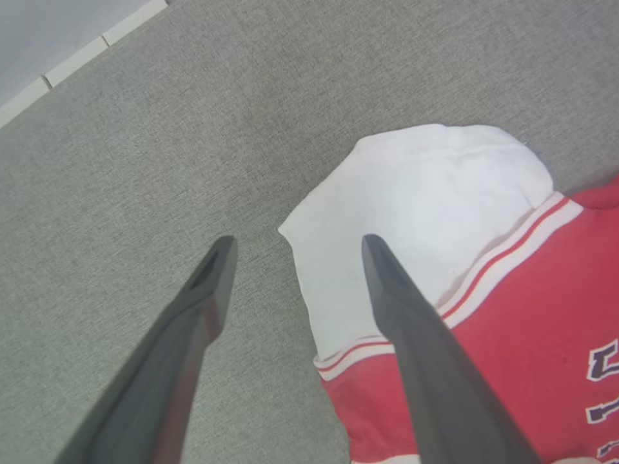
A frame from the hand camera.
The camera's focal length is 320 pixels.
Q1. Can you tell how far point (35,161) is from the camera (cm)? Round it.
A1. 19 centimetres

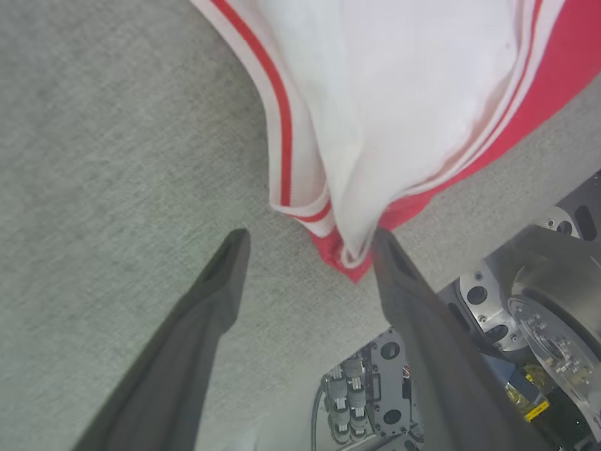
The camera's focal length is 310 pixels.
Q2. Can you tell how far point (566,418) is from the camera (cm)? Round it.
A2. 39 centimetres

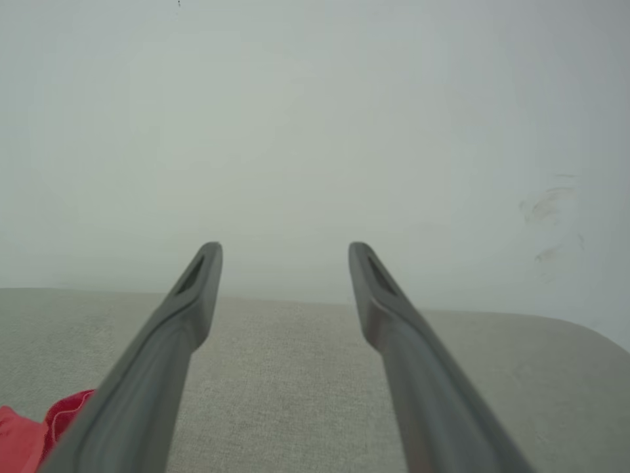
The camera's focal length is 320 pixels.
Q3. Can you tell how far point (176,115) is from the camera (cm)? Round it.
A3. 62 centimetres

